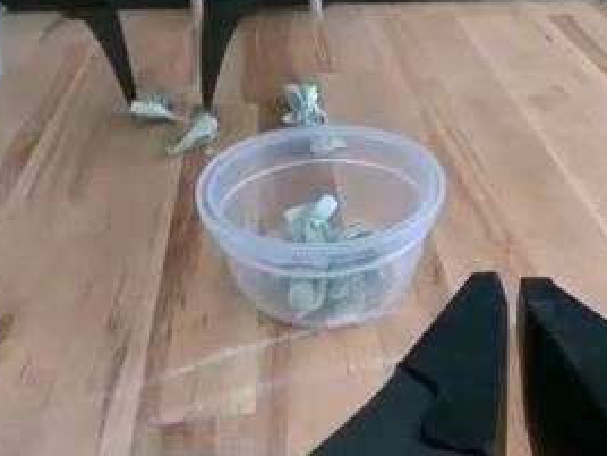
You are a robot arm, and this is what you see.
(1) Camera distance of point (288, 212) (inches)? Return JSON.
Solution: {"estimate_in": 13.5}
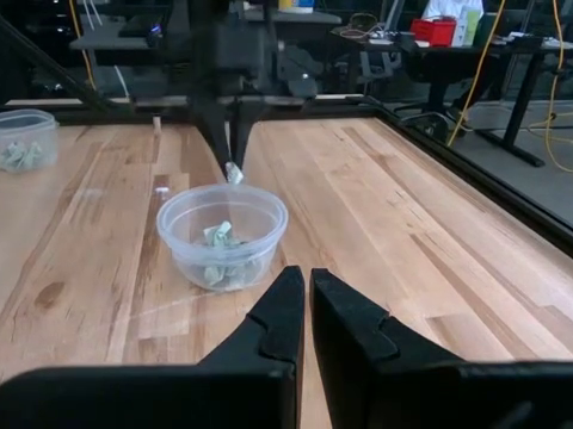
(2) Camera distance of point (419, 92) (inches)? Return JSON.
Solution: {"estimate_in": 121.8}
